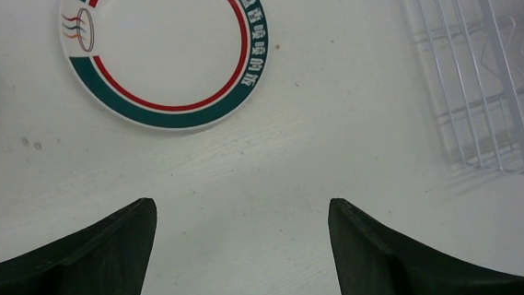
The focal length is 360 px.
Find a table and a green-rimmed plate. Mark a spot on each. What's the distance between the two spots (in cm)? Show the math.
Table: pixel (262, 151), depth ≈ 38.3 cm
Green-rimmed plate: pixel (165, 31), depth ≈ 36.3 cm
Gap across the image ≈ 15.6 cm
Depth gap = 38.3 − 36.3 = 2.0 cm
Distance = √(gap across the image² + depth gap²) = √(15.6² + 2.0²) = 15.7 cm
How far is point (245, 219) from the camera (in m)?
0.372
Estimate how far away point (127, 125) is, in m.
0.346
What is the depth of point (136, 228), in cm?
12.8
